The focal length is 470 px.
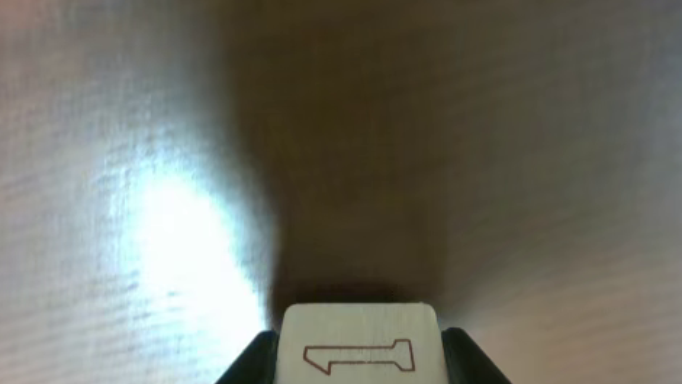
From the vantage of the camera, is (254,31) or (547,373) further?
(547,373)

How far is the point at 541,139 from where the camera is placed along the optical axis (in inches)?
3.24

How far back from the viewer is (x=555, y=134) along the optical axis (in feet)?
0.269

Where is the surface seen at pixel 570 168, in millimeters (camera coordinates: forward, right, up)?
(85, 42, 4)

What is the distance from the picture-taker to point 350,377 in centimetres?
7.5

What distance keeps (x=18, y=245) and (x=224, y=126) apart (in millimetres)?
47

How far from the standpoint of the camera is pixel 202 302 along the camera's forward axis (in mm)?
97

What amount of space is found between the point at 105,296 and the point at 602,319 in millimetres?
107

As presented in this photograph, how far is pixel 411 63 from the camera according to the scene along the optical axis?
0.076 metres

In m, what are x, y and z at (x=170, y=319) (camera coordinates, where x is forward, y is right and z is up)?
(0.100, -0.036, -0.027)

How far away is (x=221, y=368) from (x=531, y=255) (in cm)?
7.2

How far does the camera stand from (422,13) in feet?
0.237

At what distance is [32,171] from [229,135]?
3.5 centimetres

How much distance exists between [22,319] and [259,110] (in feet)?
0.225

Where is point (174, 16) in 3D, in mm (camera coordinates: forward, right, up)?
(72, -25, 26)

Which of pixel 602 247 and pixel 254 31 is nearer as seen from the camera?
pixel 254 31

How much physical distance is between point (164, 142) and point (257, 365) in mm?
41

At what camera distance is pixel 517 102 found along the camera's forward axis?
0.079 metres

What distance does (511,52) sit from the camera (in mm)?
75

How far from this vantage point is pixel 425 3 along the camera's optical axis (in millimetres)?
72
